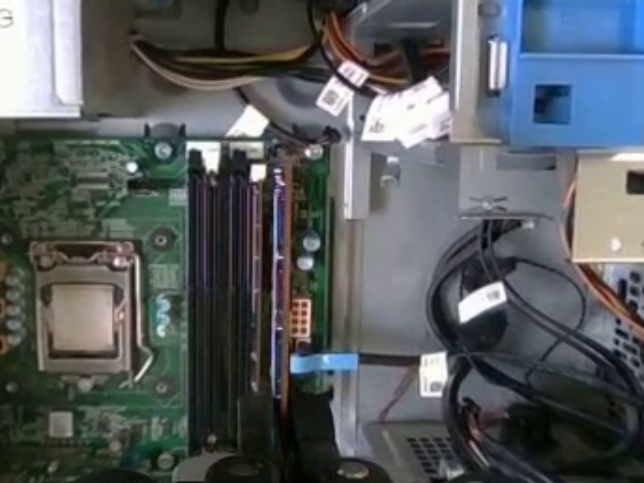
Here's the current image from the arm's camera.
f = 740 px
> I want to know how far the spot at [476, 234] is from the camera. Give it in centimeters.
Estimated at 38.2 cm.
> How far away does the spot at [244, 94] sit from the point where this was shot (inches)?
Roughly 13.9 in.
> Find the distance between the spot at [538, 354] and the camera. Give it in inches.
Looks like 16.1 in.
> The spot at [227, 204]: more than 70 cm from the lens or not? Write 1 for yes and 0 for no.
0
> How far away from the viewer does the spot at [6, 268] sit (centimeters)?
Its depth is about 34.4 cm.
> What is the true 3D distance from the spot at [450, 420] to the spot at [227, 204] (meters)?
About 0.141 m apart.
